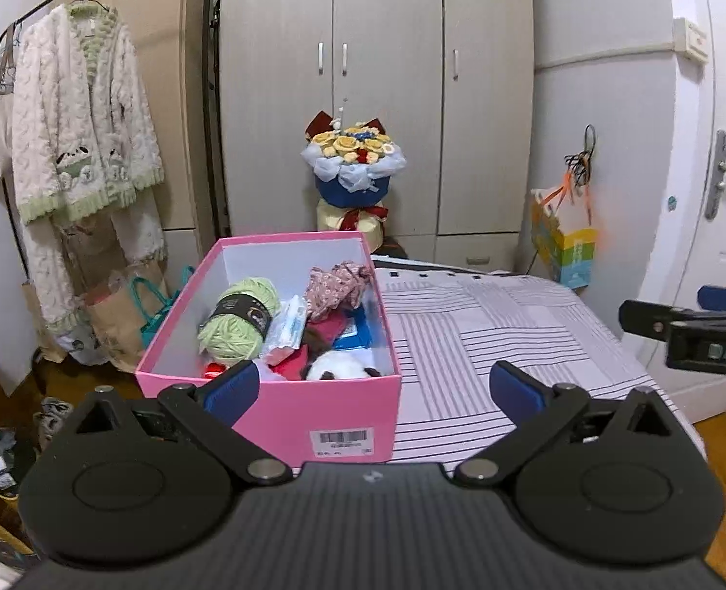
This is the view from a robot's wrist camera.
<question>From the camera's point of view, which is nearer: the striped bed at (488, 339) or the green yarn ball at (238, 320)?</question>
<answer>green yarn ball</answer>
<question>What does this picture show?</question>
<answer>It shows a room with a pink box of yarn, cloth and other small items on a striped cloth, seen from behind a black gripper.</answer>
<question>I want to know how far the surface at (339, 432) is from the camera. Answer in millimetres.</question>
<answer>271</answer>
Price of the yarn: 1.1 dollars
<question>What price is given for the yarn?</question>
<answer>The yarn is priced at 1.1 dollars.</answer>
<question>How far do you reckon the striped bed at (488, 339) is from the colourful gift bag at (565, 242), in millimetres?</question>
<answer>528</answer>
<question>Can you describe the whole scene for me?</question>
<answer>An open pink box filled with odds and ends, including a ball of green yarn and a black-and-white plush, sits on a surface covered with a striped cloth. Behind it are pale cupboards with a bouquet in front of them, and fluffy clothing hangs on the left. Black gripper parts fill the bottom of the view.</answer>
